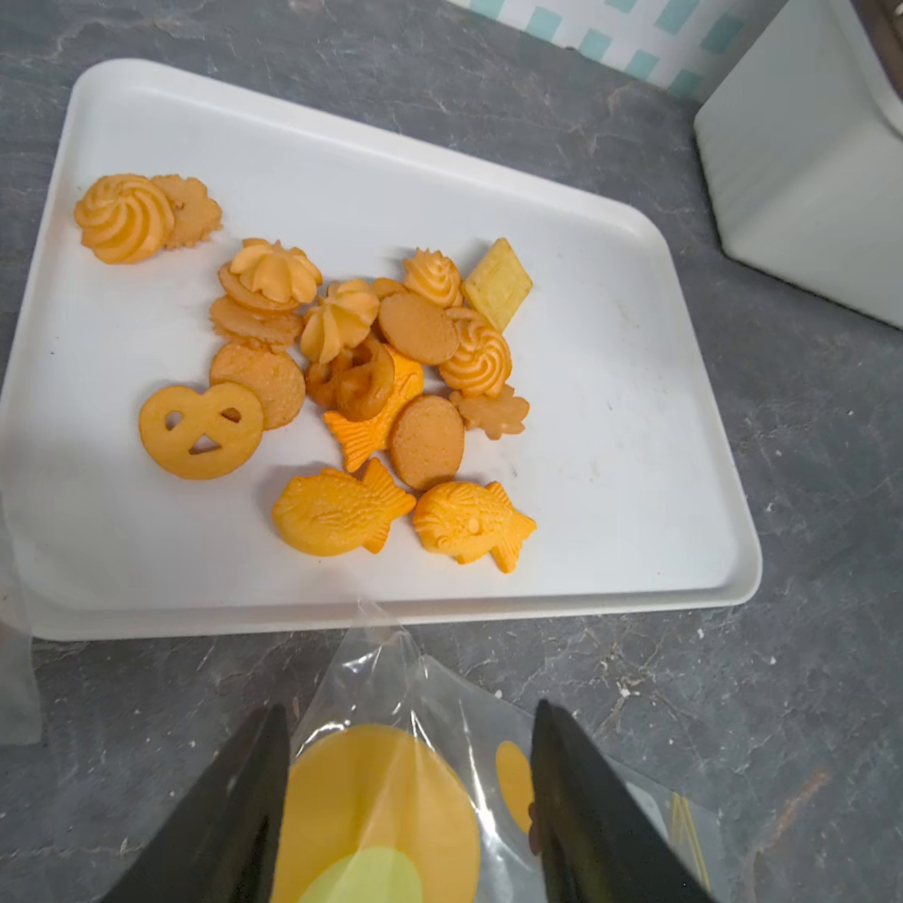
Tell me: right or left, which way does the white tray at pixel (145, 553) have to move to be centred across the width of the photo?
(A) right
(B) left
(A) right
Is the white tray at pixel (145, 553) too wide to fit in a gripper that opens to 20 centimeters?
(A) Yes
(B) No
(A) Yes
